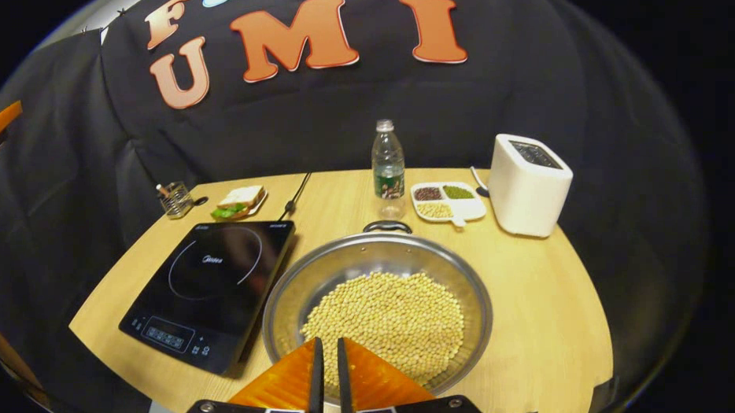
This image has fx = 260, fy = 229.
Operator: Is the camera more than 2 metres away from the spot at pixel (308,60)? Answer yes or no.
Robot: no
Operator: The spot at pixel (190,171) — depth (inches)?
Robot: I'd say 34.7 inches.
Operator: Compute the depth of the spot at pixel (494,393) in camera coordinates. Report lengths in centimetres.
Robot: Maybe 19.9 centimetres.
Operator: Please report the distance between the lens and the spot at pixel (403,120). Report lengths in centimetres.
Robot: The depth is 75.2 centimetres.
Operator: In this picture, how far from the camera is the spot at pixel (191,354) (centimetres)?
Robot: Looks like 22.0 centimetres.
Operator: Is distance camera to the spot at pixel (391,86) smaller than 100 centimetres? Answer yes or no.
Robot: yes
